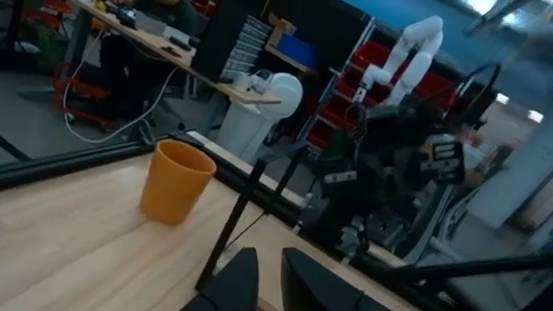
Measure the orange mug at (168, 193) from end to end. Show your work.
Real span ≈ 12.0 cm
Edges: (155, 219), (192, 147)
Apparent span = √((192 − 155)² + (219 − 147)²) = 81 px
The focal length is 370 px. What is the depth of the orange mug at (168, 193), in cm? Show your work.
Distance = focal length × real span ÷ apparent span = 370 × 12.0 ÷ 81 = 54.8 cm
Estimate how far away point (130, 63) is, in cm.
255.6
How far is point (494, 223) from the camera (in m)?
4.245
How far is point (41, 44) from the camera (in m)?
2.890
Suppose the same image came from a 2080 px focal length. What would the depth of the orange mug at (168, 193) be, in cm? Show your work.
Distance = focal length × real span ÷ apparent span = 2080 × 12.0 ÷ 81 = 308.1 cm
